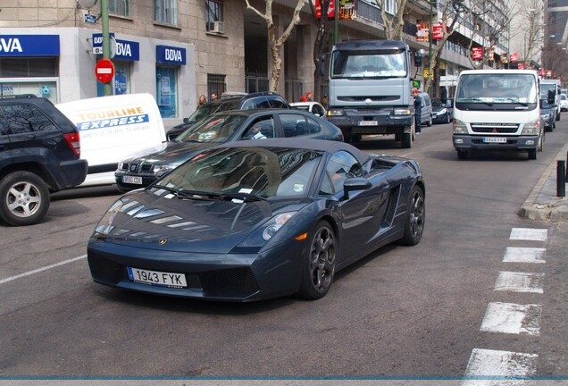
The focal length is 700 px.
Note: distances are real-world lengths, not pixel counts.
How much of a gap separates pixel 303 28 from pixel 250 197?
33.8 metres

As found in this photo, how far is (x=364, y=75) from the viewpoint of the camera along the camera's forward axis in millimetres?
21016

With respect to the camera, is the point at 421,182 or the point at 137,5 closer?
the point at 421,182

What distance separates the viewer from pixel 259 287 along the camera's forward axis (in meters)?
5.44

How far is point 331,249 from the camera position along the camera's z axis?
6355mm

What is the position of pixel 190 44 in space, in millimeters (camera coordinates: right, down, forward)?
(-3686, -5873, 27844)

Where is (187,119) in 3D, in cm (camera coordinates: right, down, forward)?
(-246, -189, 1805)

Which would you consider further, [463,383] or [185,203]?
[185,203]

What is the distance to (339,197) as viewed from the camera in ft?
21.7

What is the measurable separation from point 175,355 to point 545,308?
124 inches

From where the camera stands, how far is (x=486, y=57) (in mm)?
66750

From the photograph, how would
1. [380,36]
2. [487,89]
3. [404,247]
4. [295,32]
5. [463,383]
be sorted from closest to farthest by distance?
1. [463,383]
2. [404,247]
3. [487,89]
4. [295,32]
5. [380,36]

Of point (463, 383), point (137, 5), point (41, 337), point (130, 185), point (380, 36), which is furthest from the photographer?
point (380, 36)

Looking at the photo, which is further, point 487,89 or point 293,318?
point 487,89

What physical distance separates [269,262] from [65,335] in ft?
5.32

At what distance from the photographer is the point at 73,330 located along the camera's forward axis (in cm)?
539

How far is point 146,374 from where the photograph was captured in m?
4.50

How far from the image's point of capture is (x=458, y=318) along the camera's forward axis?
18.6 ft

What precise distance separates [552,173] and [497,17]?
6774 centimetres

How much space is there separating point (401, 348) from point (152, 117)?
9.57 m

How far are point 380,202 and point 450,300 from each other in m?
1.60

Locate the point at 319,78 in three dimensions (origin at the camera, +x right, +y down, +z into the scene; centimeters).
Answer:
(149, -485, 2977)

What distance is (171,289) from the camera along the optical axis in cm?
555
